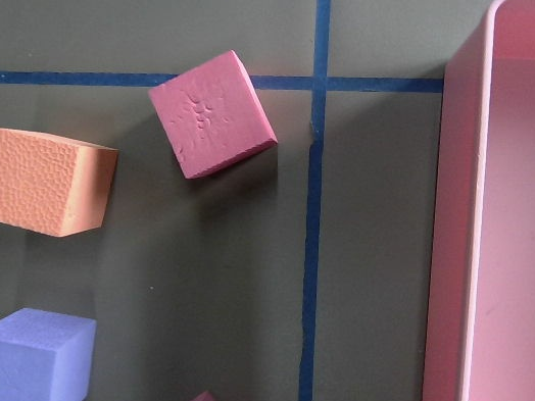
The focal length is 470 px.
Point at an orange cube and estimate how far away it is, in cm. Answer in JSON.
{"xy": [45, 181], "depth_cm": 30.2}
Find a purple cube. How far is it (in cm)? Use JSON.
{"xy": [27, 364], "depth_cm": 30.8}
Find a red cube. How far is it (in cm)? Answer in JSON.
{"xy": [212, 115], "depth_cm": 29.4}
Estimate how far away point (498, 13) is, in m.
0.251
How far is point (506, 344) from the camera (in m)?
0.331
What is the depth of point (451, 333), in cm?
26.7
